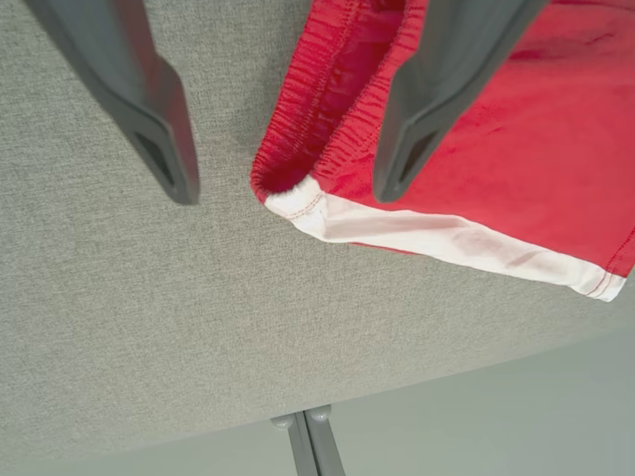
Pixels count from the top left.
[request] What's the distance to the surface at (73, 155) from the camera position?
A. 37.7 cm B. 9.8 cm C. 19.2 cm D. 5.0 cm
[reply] C
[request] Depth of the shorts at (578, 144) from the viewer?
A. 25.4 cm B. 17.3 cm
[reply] A
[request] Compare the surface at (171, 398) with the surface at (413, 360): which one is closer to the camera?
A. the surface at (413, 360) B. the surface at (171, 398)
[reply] B
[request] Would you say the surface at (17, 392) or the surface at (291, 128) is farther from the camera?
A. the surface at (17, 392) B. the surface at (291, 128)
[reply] A
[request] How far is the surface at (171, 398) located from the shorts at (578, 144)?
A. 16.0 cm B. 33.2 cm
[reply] B
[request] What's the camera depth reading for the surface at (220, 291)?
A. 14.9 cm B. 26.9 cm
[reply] B
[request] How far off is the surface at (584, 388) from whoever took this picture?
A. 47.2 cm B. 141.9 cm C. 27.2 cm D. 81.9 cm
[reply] D
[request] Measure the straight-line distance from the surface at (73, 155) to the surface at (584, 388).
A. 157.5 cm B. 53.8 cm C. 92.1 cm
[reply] C
